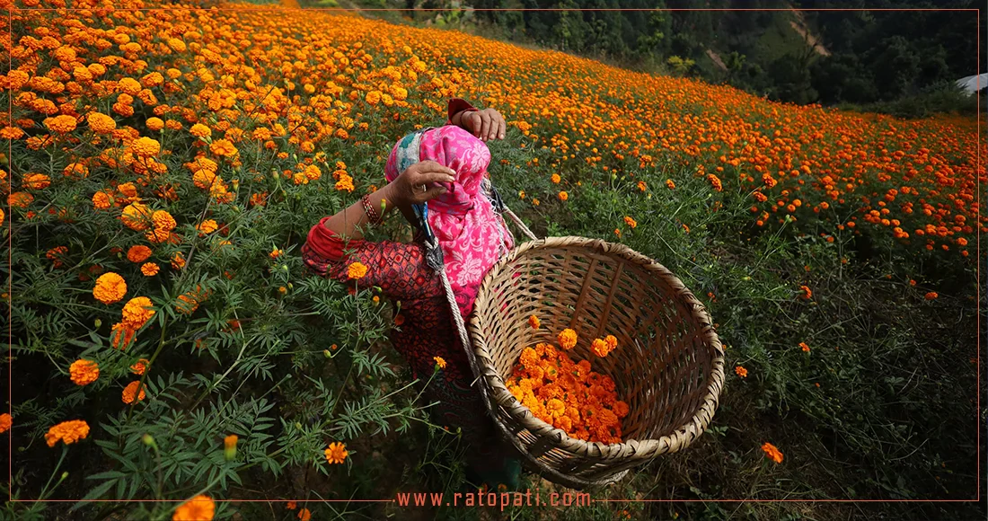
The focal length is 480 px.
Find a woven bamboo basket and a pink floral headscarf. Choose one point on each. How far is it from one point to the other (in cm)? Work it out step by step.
Woven bamboo basket: pixel (639, 364), depth ~ 121.7 cm
Pink floral headscarf: pixel (462, 209), depth ~ 98.5 cm
Gap across the image ~ 56.2 cm
Depth gap = 121.7 - 98.5 = 23.2 cm
Distance = sqrt(gap across the image**2 + depth gap**2) = sqrt(56.2**2 + 23.2**2) = 60.8 cm
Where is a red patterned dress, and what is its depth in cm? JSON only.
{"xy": [417, 322], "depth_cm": 103.0}
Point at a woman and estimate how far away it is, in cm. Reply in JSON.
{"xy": [423, 286], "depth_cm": 95.5}
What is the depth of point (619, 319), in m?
1.25
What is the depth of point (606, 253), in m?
1.18
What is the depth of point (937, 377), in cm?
141.8
